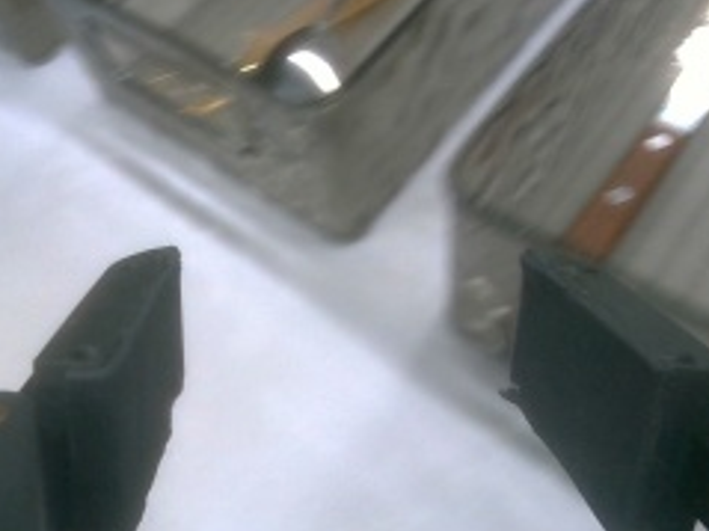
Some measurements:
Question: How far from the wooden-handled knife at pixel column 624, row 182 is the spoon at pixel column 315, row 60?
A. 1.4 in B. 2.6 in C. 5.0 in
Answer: C.

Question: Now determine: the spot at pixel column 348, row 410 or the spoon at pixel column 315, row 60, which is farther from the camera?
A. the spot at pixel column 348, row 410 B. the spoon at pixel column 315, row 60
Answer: B.

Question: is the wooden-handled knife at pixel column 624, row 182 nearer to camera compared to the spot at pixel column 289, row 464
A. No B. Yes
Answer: A.

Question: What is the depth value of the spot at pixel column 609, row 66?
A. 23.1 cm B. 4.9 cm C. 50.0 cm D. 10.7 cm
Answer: A.

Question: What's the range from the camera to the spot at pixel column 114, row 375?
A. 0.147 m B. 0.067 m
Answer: B.

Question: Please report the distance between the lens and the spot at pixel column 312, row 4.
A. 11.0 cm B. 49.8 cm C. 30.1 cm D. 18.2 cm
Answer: C.

